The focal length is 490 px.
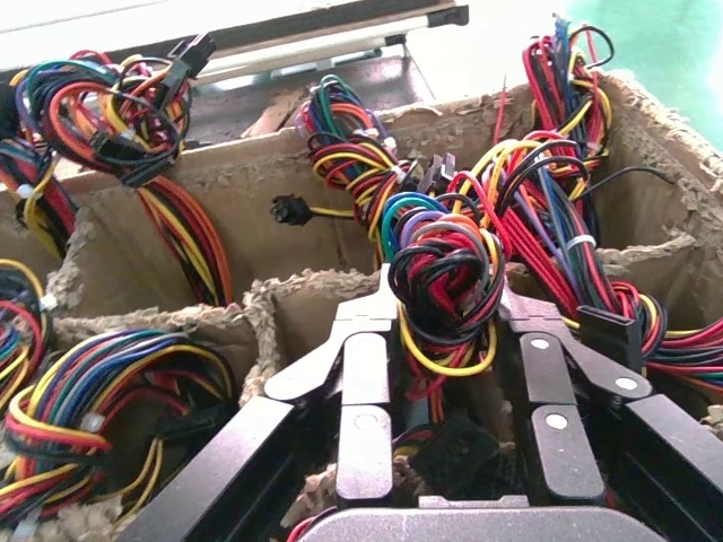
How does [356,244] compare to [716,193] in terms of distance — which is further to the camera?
[356,244]

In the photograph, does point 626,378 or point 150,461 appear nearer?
point 626,378

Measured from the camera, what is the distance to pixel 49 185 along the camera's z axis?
0.24 metres

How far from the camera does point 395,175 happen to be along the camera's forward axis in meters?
0.23

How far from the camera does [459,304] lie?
119mm

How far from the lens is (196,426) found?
0.21m

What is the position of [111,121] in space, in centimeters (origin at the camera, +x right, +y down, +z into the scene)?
(-10.9, -6.6, 22.8)

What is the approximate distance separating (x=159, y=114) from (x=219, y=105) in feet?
4.41

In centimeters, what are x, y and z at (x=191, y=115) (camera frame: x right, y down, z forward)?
(-48.0, -44.3, 145.7)

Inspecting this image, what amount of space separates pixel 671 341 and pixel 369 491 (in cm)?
14.1

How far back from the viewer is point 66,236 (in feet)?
0.85

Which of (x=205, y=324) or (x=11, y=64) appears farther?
(x=11, y=64)

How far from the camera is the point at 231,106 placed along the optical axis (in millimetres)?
1456

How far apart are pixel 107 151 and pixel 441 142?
0.16 metres

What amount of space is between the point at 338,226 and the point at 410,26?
0.70 meters

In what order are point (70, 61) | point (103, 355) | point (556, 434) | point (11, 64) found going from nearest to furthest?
point (556, 434), point (103, 355), point (70, 61), point (11, 64)

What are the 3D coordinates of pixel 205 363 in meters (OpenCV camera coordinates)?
(-0.064, 0.038, 0.209)

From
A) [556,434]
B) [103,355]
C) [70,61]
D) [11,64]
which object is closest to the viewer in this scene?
[556,434]

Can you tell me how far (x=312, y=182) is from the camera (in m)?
0.27

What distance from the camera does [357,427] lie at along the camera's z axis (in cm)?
8.3

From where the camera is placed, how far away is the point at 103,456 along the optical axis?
16.7 centimetres

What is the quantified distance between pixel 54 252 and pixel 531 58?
10.27 inches

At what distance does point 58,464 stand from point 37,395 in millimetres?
22
